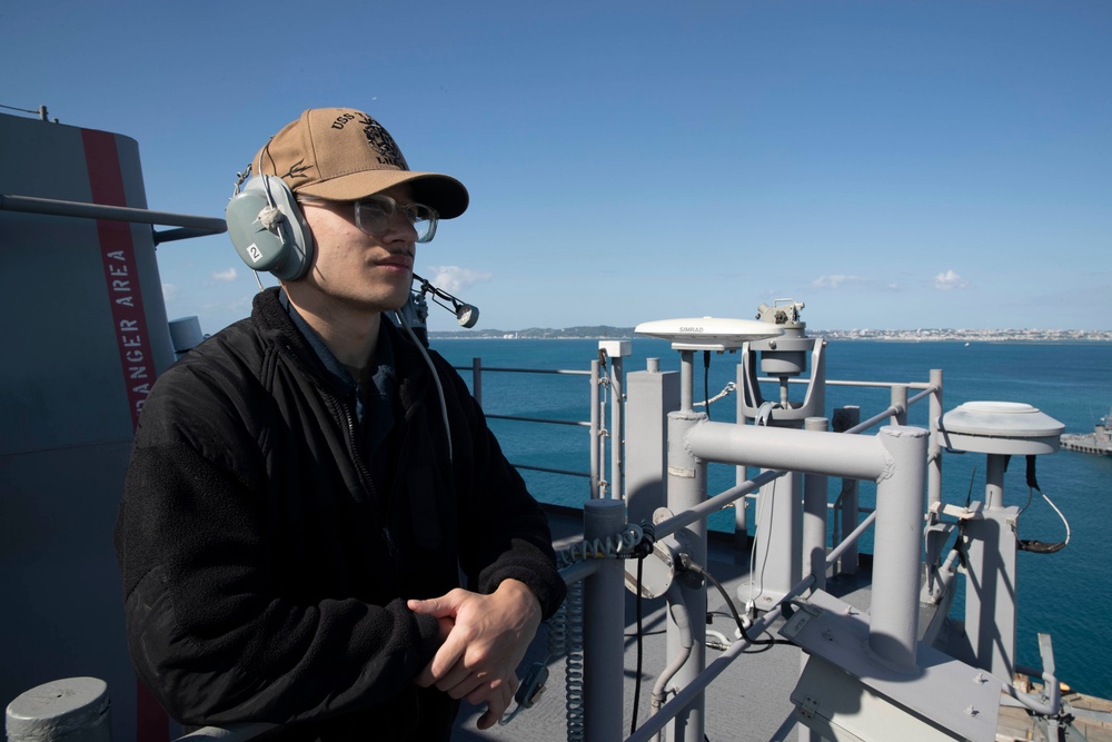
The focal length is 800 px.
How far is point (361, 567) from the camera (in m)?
0.94
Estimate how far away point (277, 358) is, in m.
0.94
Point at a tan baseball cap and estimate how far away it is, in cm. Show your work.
Pixel: (351, 161)
Edges: (271, 139), (465, 193)
Size in pixels = √((465 − 271)² + (193 − 139)²) = 201 px
True size ≈ 25.5 cm
Depth = focal length × true size ÷ size in pixels = 800 × 25.5 ÷ 201 = 101.5 cm
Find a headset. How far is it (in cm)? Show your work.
Pixel: (269, 227)
Edges: (241, 174), (295, 278)
Size in pixels = √((295 − 241)² + (278 − 174)²) = 117 px
True size ≈ 14.7 cm
Depth = focal length × true size ÷ size in pixels = 800 × 14.7 ÷ 117 = 100.5 cm
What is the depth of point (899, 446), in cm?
124.8
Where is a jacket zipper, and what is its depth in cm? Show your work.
Pixel: (374, 496)
Edges: (343, 403), (398, 592)
Size in pixels = √((398 − 343)² + (592 − 403)²) = 197 px
True size ≈ 23.3 cm
Depth = focal length × true size ÷ size in pixels = 800 × 23.3 ÷ 197 = 94.6 cm
